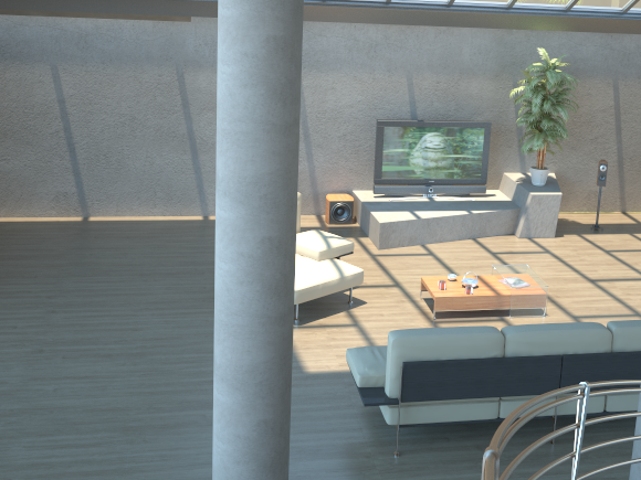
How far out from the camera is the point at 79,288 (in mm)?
10589

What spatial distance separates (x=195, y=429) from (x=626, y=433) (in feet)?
11.1

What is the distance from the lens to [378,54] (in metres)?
12.9

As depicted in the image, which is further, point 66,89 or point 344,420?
point 66,89

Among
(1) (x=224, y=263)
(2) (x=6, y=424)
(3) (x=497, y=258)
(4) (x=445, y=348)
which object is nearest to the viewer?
(1) (x=224, y=263)

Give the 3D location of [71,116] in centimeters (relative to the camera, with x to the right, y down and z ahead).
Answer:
(-313, -157, 1266)

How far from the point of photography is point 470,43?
13054 mm

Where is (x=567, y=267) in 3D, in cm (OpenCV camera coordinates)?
(298, 34, 1166)

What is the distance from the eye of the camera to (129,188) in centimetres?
1304

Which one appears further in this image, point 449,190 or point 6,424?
point 449,190

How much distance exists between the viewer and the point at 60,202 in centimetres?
1297

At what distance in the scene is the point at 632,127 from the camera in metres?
13.8

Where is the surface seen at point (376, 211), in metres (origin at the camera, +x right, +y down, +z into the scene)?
(0.71, -0.37, 12.49)

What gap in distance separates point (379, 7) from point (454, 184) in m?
2.90

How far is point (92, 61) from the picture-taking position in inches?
492

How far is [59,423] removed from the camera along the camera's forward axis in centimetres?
782

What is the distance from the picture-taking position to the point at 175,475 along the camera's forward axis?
7125 millimetres

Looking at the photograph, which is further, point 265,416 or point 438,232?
point 438,232

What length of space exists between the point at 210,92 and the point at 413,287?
3965mm

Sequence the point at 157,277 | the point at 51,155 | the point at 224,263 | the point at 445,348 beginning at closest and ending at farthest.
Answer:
the point at 224,263 < the point at 445,348 < the point at 157,277 < the point at 51,155

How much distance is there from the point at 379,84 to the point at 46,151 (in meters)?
4.35

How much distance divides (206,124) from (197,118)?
13cm

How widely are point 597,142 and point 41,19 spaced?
7.65m
